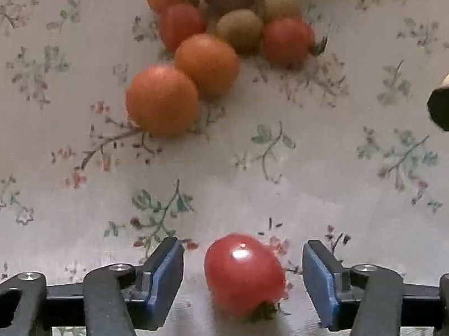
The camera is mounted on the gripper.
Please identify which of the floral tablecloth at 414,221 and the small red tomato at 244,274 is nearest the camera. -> the small red tomato
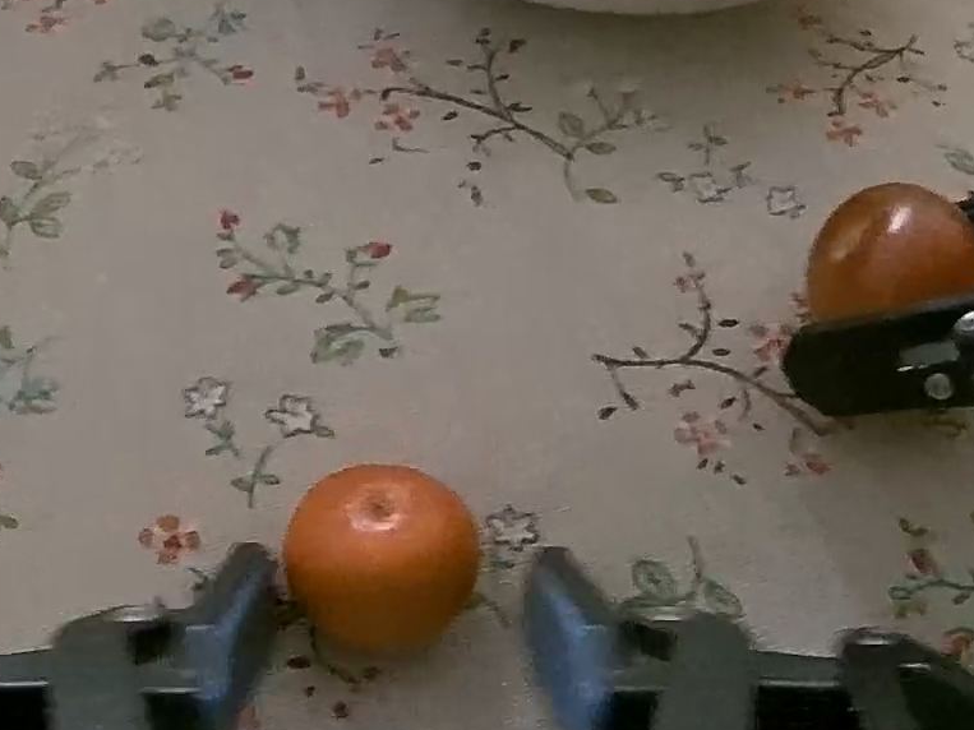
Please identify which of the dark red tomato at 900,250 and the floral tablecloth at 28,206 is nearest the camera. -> the dark red tomato
